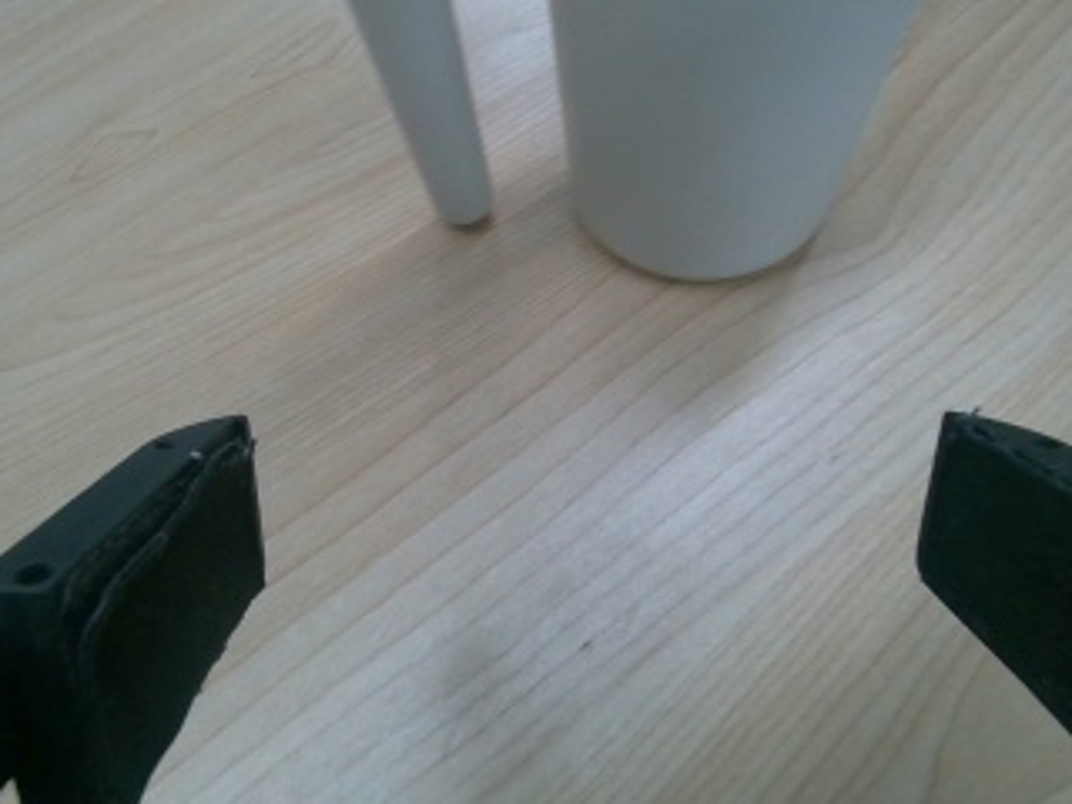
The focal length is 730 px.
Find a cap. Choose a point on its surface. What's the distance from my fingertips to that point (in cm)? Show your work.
Where the fingertips would meet: pixel (571, 450), depth ≈ 11.4 cm
Cap: pixel (427, 102), depth ≈ 16.4 cm
Ahead = object depth − fingertip depth = 16.4 − 11.4 = 5.0 cm
Right of the fingertips ≈ -2.8 cm
Down from the fingertips ≈ -7.5 cm
Straight-line distance = √(ahead² + right² + down²) = √(5.0² + (-2.8)² + (-7.5)²) = 9.4 cm
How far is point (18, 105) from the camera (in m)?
0.261
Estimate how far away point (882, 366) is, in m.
0.173
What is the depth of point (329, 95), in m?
0.240
